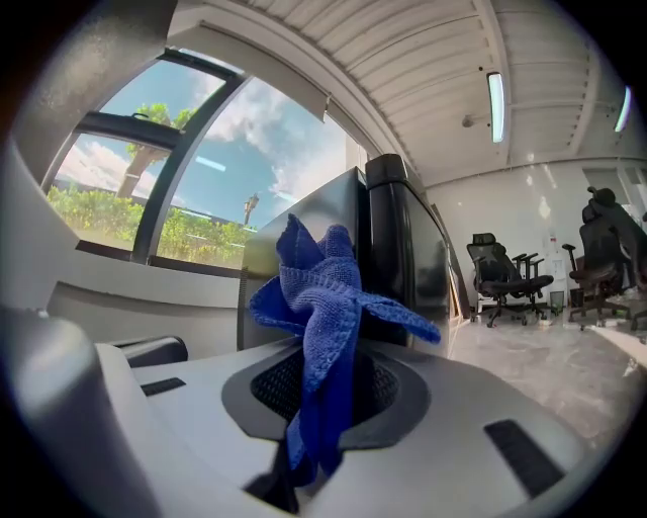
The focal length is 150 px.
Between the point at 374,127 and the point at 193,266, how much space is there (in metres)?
2.591

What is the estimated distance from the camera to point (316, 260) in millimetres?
100

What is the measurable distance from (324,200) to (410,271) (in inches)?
3.87

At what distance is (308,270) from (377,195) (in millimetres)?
74

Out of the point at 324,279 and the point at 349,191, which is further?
the point at 349,191

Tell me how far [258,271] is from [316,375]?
0.724 ft

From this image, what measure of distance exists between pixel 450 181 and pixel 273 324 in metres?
4.091

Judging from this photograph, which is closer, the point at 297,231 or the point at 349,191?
the point at 297,231

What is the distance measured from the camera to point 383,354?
0.075m

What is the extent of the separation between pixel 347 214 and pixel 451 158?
3.729 metres

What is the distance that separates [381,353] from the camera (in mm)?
76

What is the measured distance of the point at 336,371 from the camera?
0.074m

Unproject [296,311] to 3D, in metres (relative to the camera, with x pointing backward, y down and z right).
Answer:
(-0.095, 0.032, -0.020)

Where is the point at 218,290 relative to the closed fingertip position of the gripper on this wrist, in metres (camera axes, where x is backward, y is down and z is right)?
(-0.293, 0.033, -0.319)

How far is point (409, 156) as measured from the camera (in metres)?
2.386

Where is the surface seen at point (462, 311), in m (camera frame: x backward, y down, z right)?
(-1.666, 0.680, 1.872)

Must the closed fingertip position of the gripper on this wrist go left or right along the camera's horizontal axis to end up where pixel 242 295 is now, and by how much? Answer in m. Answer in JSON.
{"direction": "left", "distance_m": 0.182}

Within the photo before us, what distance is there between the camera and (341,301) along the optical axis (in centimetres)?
7.8

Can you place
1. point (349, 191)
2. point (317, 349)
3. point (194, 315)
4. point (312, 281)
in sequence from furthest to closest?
1. point (194, 315)
2. point (349, 191)
3. point (312, 281)
4. point (317, 349)

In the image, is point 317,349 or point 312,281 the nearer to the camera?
point 317,349

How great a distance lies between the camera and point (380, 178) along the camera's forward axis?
0.340 feet

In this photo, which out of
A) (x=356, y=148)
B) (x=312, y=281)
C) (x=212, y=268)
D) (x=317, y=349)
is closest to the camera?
(x=317, y=349)

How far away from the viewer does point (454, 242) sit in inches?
96.06

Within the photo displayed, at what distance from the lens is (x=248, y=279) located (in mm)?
290

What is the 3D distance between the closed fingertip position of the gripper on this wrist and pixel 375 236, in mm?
83

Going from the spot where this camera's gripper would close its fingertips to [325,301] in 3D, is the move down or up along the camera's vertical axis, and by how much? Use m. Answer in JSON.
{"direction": "up", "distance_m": 0.031}

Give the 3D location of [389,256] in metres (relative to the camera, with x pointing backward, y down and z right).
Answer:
(-0.109, -0.004, 0.046)
